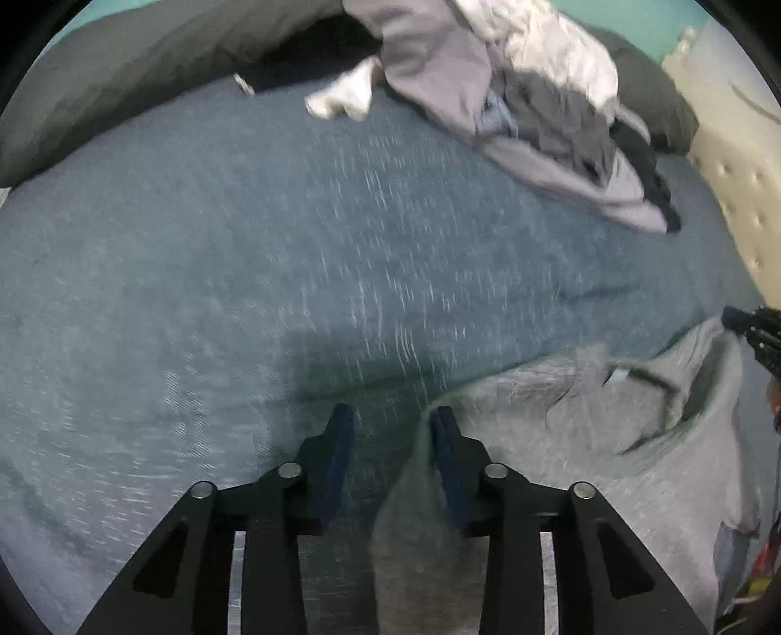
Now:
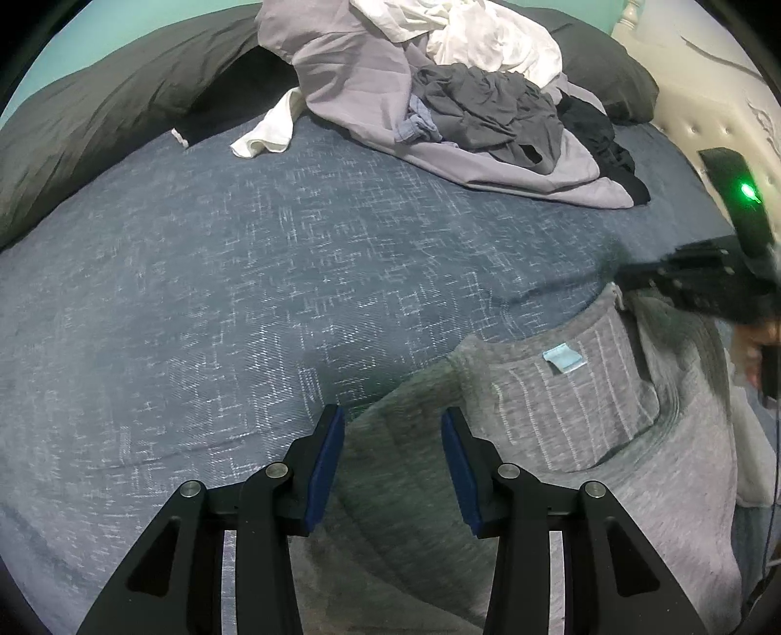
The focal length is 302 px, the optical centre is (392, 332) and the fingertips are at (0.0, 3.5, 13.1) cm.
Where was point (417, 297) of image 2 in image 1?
[504, 277]
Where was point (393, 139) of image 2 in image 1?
[473, 127]
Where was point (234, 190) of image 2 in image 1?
[314, 143]
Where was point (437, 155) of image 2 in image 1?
[512, 151]
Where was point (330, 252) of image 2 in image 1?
[419, 221]
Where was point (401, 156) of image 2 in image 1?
[477, 145]
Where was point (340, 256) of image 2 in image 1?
[429, 226]
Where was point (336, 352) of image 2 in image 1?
[433, 316]
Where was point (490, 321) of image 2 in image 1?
[556, 310]
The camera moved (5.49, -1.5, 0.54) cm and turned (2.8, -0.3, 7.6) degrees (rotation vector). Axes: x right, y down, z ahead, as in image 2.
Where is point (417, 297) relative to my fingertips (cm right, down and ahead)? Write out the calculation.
In image 1: (504, 277)
Lens distortion: small
Corrected for the turn = (504, 277) rotated by (-2.8, 0.3, -7.6) degrees = (498, 278)
Parallax in x = 498 − 417 = 81 px
Pixels from centre = 498 − 392 = 106 px
Depth = (focal length × move right − pixels from centre × move ahead) / parallax = (302 × 5.49 − 106 × 0.54) / 81 = (1657.98 − 57.24) / 81 = 1600.74 / 81 = 19.8 cm
Right of the camera = (x − centre x) × depth / focal length = (417 − 392) × 19.8 / 302 = 1.6 cm
Down from the camera = (y − centre y) × depth / focal length = (297 − 332) × 19.8 / 302 = -2.3 cm
Offset = (right, down, depth) − fingertips = (1.6, -2.3, 19.8) − (0.0, 3.5, 13.1) = (1.6, -5.8, 6.7) cm
Between the fingers? no
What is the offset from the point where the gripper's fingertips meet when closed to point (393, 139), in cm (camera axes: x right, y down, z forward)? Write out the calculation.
In image 1: (473, 127)
Lens distortion: too large to triangulate
Estimated depth ≈ 24.9 cm
Right of the camera ≈ 0.1 cm
Down from the camera ≈ -18.7 cm
Offset = (right, down, depth) − fingertips = (0.1, -18.7, 24.9) − (0.0, 3.5, 13.1) = (0.1, -22.2, 11.8) cm
Between the fingers? no
